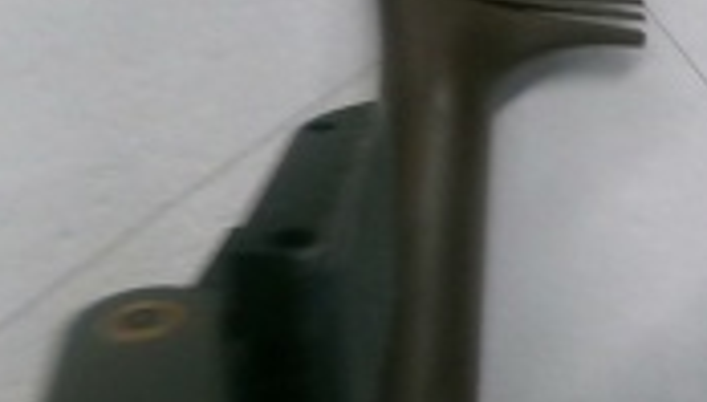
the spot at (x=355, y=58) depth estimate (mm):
157
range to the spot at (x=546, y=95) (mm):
154
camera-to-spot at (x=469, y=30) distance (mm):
150
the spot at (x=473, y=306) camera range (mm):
136
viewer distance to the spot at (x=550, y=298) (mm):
146
